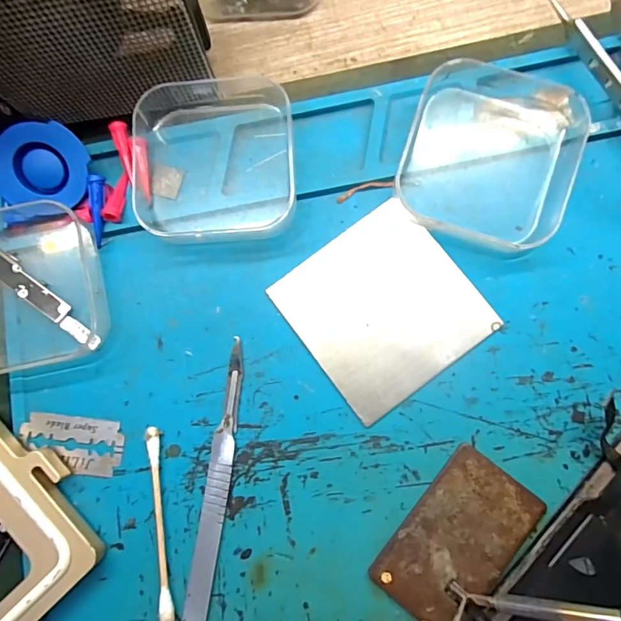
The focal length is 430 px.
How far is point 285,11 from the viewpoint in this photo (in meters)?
0.194

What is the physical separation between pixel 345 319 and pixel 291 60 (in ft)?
0.397

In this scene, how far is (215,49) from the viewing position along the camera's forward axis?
7.72 inches

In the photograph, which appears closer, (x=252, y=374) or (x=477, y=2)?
(x=252, y=374)

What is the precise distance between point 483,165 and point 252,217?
9.6 cm

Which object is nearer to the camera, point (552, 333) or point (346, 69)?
point (552, 333)

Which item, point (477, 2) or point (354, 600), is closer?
point (354, 600)

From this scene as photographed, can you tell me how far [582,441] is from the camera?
0.160m

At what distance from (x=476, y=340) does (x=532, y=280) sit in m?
0.033

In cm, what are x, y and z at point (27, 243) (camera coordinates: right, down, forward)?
(-12.1, -2.9, 18.2)

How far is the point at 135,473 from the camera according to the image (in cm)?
16.9

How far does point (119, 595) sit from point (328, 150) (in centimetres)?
19.5

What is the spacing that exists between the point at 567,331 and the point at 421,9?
0.507 ft

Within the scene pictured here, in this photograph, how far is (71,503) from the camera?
0.548 feet

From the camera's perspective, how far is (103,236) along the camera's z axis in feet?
0.585

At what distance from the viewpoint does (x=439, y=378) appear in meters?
0.166

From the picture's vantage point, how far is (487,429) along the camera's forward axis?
163 millimetres

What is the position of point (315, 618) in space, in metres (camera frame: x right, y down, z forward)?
(0.002, 0.114, 0.158)

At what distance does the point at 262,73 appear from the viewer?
0.193 metres

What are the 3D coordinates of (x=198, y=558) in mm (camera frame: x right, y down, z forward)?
(-42, 94, 162)

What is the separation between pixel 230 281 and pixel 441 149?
101 millimetres
